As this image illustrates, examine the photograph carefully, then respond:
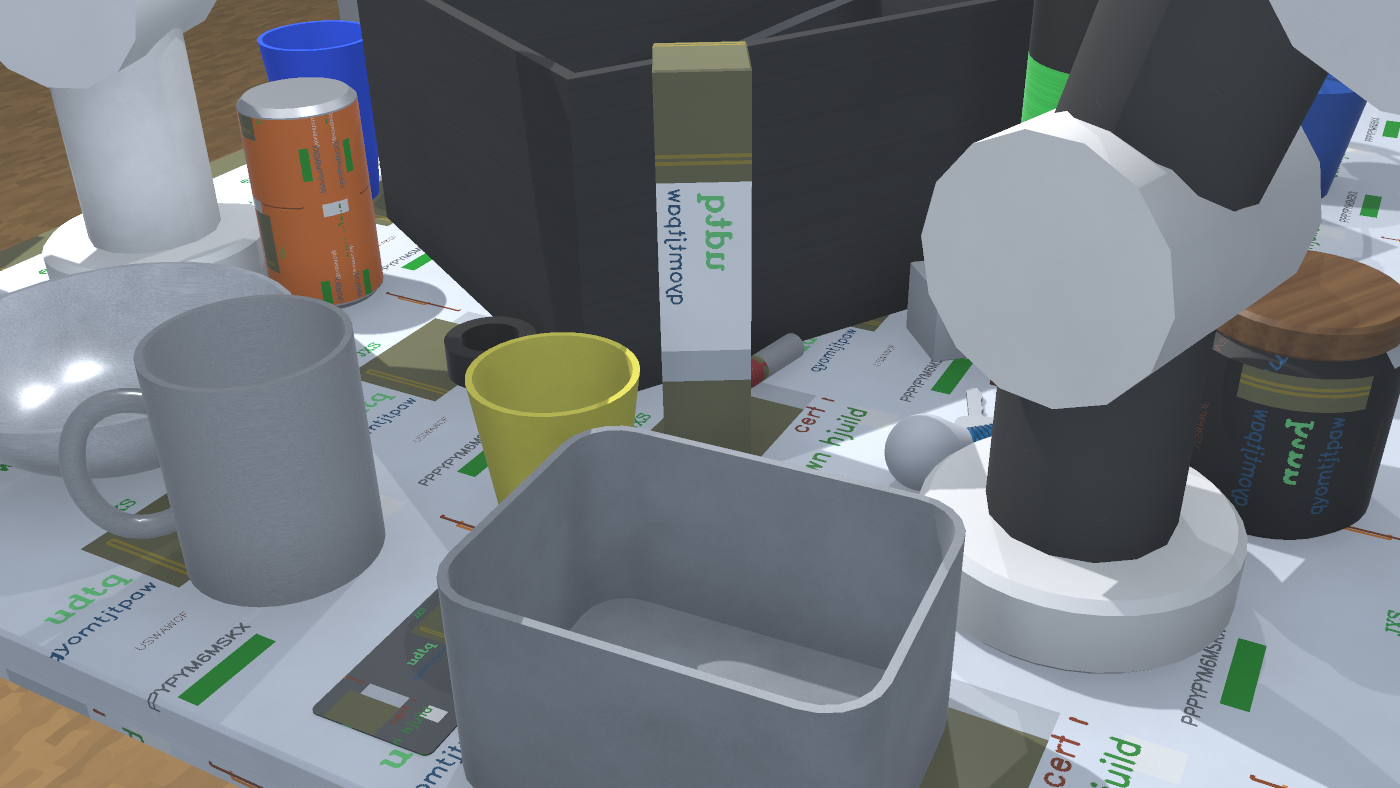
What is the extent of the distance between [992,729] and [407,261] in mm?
509

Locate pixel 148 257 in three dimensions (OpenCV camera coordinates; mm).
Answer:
(-317, -78, 779)

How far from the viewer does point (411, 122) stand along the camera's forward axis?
81.7 centimetres

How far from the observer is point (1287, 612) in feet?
1.780

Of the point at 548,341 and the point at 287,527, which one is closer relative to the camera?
the point at 287,527

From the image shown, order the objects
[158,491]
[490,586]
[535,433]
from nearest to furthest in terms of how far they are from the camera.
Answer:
[490,586], [535,433], [158,491]

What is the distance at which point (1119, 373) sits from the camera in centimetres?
44.7

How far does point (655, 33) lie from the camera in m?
0.956

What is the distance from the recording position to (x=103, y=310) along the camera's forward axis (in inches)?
28.35

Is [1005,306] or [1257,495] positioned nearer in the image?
[1005,306]

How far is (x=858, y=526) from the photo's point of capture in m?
0.486

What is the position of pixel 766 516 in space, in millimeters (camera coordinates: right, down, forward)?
(25, 45, 502)

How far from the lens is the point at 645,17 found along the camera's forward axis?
947mm

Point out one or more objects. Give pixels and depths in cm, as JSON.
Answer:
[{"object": "bin", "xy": [707, 601], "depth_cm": 53.6}, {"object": "bulb", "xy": [926, 446], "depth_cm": 60.0}]

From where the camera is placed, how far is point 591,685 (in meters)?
0.413

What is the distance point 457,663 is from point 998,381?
0.212m

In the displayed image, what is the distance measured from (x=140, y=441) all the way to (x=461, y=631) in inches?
9.59

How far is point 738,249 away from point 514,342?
10.4cm
